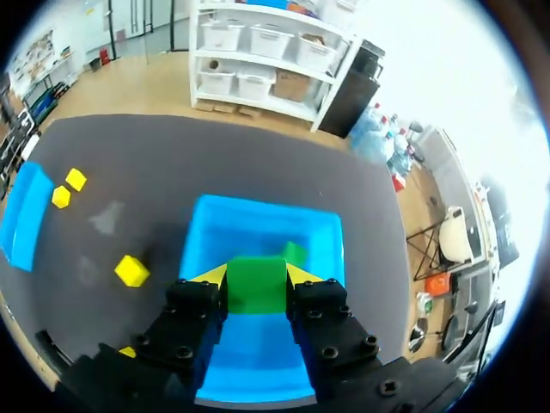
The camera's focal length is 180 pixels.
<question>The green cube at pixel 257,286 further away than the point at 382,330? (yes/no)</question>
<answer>no</answer>
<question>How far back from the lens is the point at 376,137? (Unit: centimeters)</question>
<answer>111.5 centimeters</answer>
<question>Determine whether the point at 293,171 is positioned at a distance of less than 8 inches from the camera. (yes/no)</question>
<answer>no</answer>
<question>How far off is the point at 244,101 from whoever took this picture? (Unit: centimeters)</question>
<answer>130.8 centimeters</answer>
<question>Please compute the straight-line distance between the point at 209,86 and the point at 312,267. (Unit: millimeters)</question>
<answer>1489 millimeters</answer>
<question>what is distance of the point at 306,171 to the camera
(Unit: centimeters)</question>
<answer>32.4 centimeters</answer>
